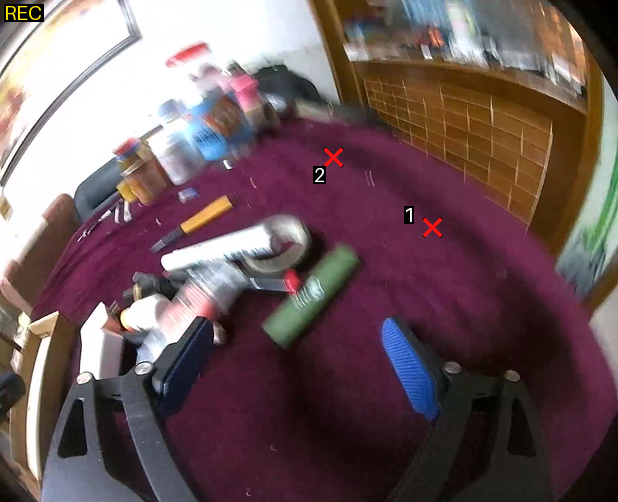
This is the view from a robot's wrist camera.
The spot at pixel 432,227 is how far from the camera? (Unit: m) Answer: 0.169 m.
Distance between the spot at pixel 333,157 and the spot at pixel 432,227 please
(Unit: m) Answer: 0.164 m.
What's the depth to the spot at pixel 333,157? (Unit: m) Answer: 0.282 m.
